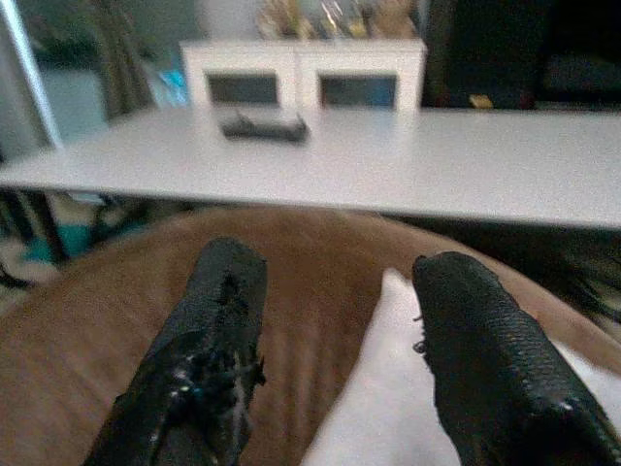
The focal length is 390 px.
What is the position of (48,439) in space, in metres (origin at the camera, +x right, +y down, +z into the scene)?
(-0.317, 0.250, 0.471)

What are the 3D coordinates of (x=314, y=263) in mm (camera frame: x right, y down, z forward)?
(4, 42, 497)

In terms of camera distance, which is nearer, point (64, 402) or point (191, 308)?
point (191, 308)

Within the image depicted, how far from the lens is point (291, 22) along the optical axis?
4.362 ft

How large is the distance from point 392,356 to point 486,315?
10.52 inches

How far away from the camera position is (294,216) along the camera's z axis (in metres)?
0.550

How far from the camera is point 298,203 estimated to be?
603mm

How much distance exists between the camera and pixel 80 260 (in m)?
0.543

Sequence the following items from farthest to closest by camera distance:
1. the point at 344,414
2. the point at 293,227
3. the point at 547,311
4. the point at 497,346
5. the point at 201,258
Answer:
the point at 293,227, the point at 547,311, the point at 344,414, the point at 201,258, the point at 497,346

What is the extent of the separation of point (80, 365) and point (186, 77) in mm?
966

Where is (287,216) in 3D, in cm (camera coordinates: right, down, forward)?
(-3.4, -1.9, 55.1)

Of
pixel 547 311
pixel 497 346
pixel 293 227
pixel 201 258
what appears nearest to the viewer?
pixel 497 346

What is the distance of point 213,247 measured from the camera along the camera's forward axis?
9.2cm

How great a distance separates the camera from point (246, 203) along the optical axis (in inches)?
23.96

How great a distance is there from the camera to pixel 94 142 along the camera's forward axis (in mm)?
907

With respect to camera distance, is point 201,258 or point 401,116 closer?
point 201,258

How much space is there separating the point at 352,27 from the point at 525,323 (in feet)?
4.597

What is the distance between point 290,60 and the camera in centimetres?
112.9

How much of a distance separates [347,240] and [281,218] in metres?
0.101

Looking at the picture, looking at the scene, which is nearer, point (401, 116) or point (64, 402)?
point (64, 402)

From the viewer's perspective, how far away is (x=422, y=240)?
1.652ft

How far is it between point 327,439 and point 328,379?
0.507ft

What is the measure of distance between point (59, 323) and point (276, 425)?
29.9 centimetres
